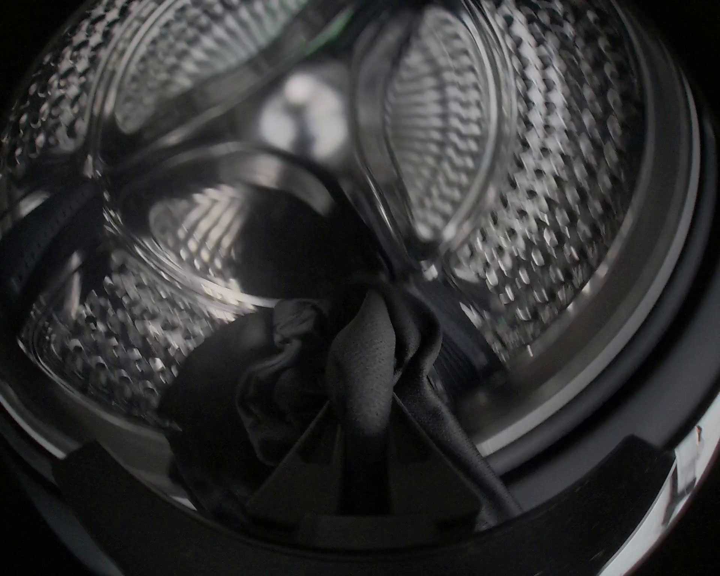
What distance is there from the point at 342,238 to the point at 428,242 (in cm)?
13.1

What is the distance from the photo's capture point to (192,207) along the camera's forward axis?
16.5 cm

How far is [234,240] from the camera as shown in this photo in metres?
0.206

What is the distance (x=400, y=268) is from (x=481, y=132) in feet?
0.727

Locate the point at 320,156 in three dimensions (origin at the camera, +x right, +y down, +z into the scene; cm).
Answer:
(-3.6, -12.2, 15.8)

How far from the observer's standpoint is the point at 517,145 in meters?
0.165

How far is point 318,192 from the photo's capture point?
0.628 feet

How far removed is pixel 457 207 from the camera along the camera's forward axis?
0.818 ft

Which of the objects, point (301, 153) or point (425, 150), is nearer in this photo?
point (301, 153)

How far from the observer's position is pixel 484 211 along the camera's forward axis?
231 millimetres

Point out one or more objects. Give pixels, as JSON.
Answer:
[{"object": "rubber door seal", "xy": [637, 421]}, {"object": "black garment", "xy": [361, 353]}]

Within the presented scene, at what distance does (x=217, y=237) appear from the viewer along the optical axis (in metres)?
0.199

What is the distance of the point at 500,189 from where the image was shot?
0.681 feet

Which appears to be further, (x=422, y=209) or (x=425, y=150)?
(x=422, y=209)

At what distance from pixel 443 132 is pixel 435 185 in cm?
6.9

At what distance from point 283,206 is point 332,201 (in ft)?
0.179

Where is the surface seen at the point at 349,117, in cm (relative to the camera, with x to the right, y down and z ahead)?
(-0.9, -14.8, 13.5)
